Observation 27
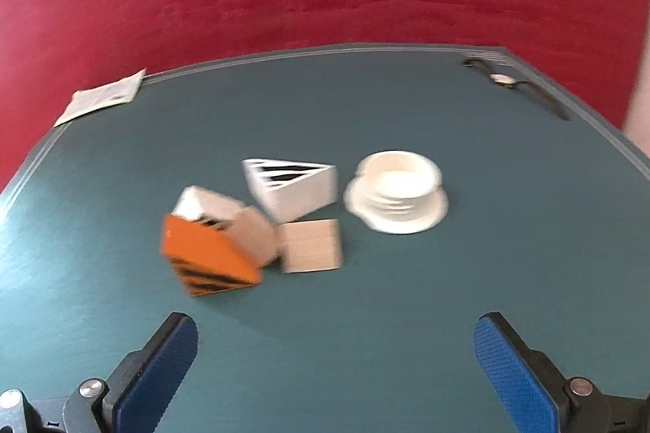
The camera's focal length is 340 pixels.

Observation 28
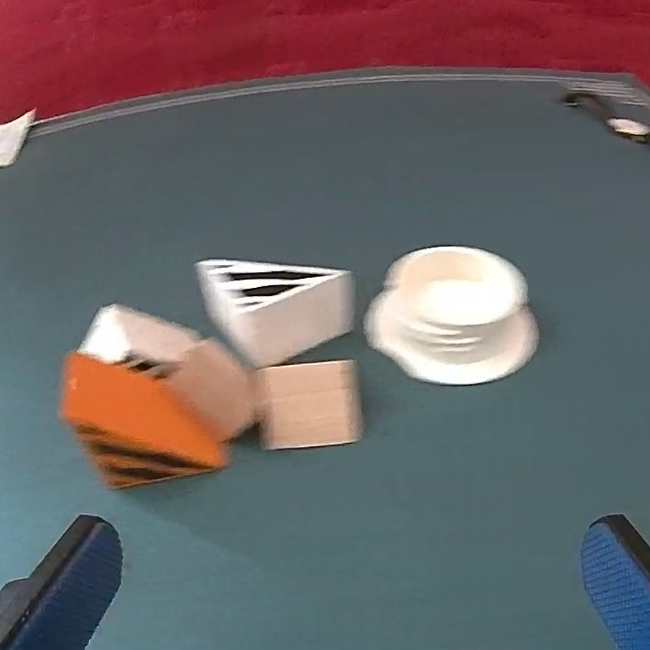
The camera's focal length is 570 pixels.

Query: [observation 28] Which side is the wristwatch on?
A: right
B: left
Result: A
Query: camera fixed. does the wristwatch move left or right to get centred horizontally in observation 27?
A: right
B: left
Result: B
